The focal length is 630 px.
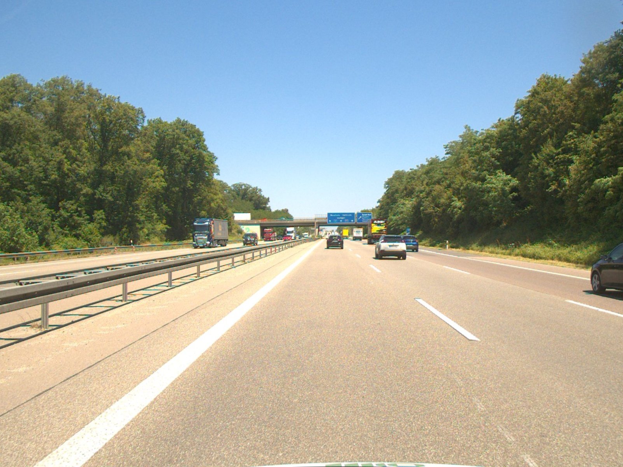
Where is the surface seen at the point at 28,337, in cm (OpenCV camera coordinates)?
(-409, 143, 931)

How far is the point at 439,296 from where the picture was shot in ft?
51.5

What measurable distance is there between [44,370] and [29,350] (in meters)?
1.26

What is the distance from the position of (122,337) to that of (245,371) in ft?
10.0

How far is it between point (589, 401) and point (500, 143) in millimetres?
70729

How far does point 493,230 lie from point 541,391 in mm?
63231

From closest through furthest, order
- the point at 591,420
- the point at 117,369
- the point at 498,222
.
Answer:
the point at 591,420
the point at 117,369
the point at 498,222

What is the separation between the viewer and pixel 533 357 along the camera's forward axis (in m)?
7.95

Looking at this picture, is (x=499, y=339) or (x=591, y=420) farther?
(x=499, y=339)

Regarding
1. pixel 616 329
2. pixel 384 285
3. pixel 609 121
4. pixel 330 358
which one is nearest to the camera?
pixel 330 358

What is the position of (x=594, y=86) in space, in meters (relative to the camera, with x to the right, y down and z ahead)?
(22.62, -11.19, 49.19)

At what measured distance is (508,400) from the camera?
19.0 feet

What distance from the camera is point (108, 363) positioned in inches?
297

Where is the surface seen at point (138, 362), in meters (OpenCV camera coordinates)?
(-2.08, 1.47, 7.65)

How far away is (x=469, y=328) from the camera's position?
1042cm

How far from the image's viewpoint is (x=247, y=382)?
650 cm

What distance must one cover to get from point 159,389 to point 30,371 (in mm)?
1817

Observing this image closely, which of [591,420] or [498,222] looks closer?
[591,420]

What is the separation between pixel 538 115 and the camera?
5720cm

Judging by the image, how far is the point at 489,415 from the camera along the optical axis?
523cm

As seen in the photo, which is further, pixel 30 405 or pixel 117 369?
pixel 117 369

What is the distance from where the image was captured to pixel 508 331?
10094 millimetres

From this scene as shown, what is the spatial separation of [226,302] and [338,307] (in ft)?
8.56
